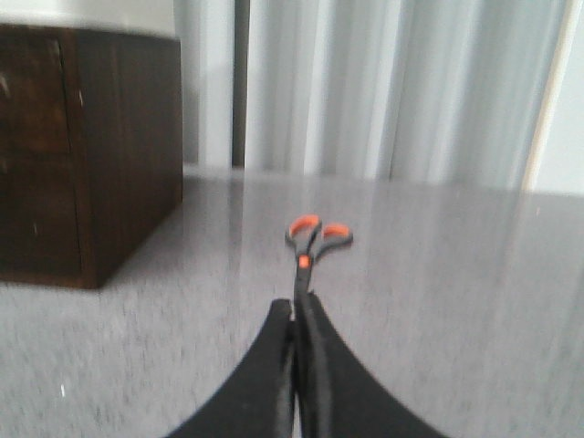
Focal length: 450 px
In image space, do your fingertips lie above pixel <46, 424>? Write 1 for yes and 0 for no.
1
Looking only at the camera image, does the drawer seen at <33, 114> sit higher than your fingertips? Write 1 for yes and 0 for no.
1
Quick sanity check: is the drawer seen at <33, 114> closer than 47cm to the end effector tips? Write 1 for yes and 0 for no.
1
